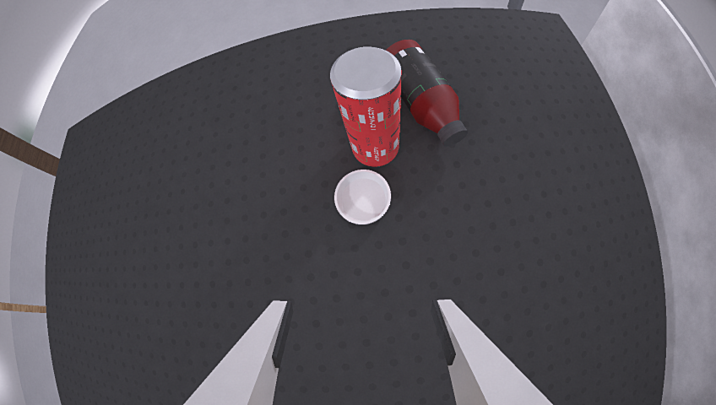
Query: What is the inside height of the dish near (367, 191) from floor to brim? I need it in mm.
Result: Around 11 millimetres.
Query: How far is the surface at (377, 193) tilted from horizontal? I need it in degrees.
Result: Around 0 deg.
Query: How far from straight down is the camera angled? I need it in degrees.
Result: Around 16 deg.
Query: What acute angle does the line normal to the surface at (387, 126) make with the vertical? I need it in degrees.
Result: Around 90 deg.
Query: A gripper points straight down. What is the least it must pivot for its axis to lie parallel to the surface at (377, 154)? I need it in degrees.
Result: Around 0 deg.
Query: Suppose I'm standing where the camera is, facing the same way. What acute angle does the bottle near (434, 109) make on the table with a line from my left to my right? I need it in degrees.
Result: Around 67 deg.
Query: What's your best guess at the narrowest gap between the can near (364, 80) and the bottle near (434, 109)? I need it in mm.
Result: Around 23 millimetres.
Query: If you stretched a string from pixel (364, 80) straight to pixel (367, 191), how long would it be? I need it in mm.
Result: Around 137 millimetres.
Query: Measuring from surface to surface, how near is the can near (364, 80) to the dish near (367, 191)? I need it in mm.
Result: Around 8 millimetres.
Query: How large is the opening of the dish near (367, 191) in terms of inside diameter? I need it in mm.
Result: Around 53 millimetres.
